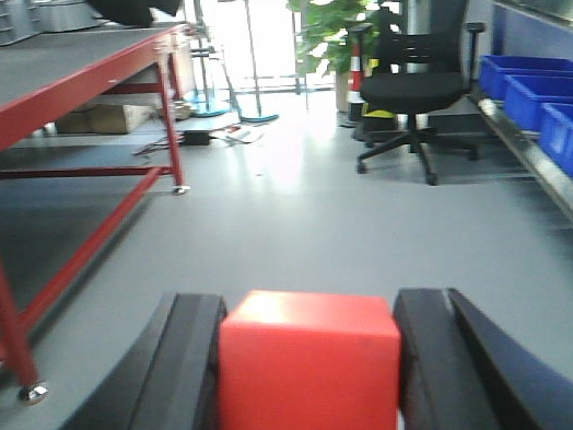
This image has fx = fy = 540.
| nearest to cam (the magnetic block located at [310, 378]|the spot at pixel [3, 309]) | magnetic block located at [310, 378] |
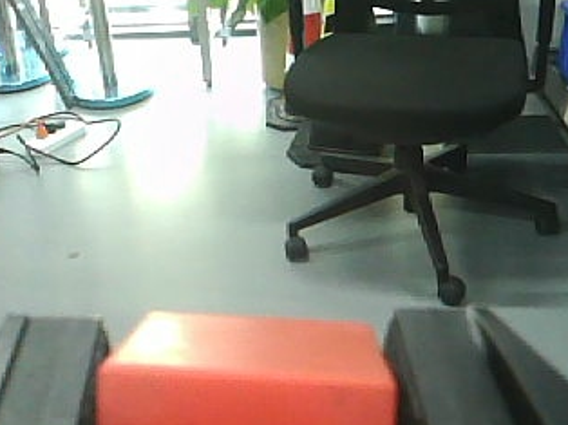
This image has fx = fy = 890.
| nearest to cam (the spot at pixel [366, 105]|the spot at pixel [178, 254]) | spot at pixel [366, 105] |
